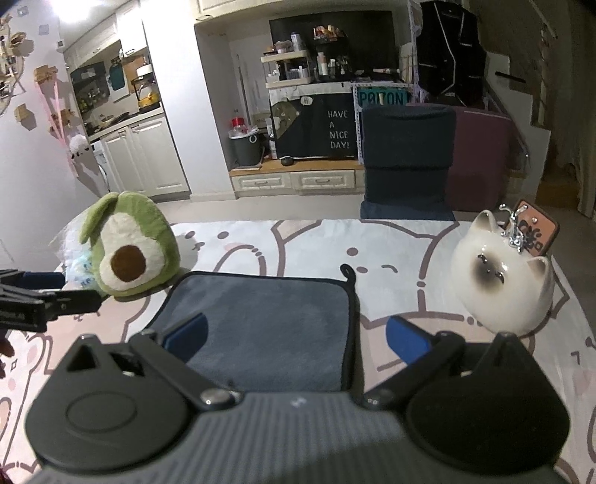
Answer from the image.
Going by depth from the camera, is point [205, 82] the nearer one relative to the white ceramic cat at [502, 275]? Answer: no
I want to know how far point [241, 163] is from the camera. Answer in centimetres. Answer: 218.3 centimetres
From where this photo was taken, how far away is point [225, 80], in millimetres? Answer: 1904 millimetres
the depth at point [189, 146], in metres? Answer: 2.048 metres
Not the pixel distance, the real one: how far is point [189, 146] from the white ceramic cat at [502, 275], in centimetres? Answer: 230.5 centimetres
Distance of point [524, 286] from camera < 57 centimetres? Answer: yes
